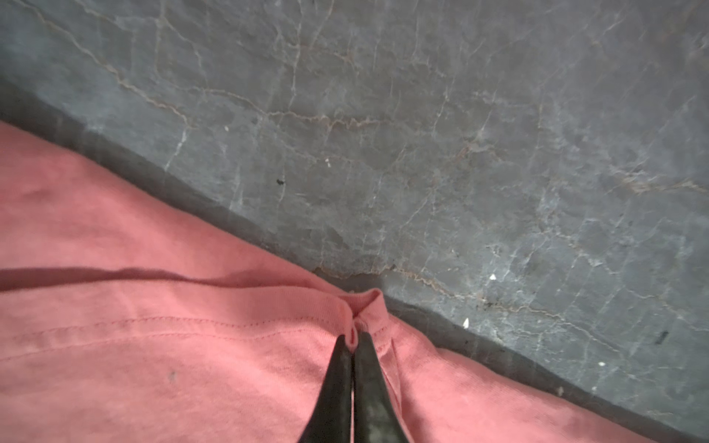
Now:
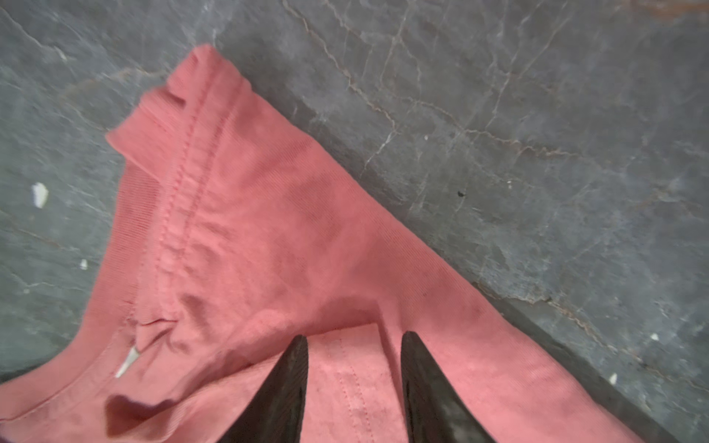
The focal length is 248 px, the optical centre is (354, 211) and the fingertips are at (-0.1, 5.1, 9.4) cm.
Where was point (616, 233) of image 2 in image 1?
[440, 190]
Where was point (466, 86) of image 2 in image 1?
[256, 65]
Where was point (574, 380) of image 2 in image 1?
[419, 335]
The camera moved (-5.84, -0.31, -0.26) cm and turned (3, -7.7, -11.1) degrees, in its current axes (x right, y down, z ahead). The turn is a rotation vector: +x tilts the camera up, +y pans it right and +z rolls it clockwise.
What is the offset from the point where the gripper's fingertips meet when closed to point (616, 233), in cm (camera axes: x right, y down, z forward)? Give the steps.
Same point in image 1: (440, 190)
Lens distortion: small
Without the rotation = (440, 190) rotated by (-3, 7.7, 11.1) degrees = (480, 223)
Disparity in x = 480 - 616 = -136 px
Pixels from centre = 480 - 354 = 126 px
Depth = (focal length * move right - pixels from centre * move ahead) / disparity = (248 * (-5.84) - 126 * (-0.26)) / (-136) = (-1448.32 - (-32.76)) / (-136) = -1415.56 / (-136) = 10.4 cm
Right of the camera = (x - centre x) * depth / focal length = (616 - 354) * 10.4 / 248 = 11.0 cm
Down from the camera = (y - centre y) * depth / focal length = (233 - 211) * 10.4 / 248 = 0.9 cm
Offset = (right, down, depth) - fingertips = (11.0, 0.9, 10.4) - (-0.1, 5.1, 9.4) = (11.1, -4.2, 1.0) cm
Between the fingers? no
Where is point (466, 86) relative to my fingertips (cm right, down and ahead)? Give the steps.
Same point in image 1: (256, 65)
Lens distortion: small
Without the rotation = (256, 65) rotated by (-3, 7.7, 11.1) degrees = (321, 75)
Disparity in x = 321 - 466 = -145 px
Pixels from centre = 321 - 354 = -33 px
Depth = (focal length * move right - pixels from centre * move ahead) / disparity = (248 * (-5.84) - (-33) * (-0.26)) / (-145) = (-1448.32 - 8.58) / (-145) = -1456.9 / (-145) = 10.0 cm
Right of the camera: about 4.6 cm
Down from the camera: about -4.7 cm
Offset = (right, down, depth) - fingertips = (4.6, -4.7, 10.0) - (-0.1, 5.1, 9.4) = (4.7, -9.8, 0.6) cm
Between the fingers? no
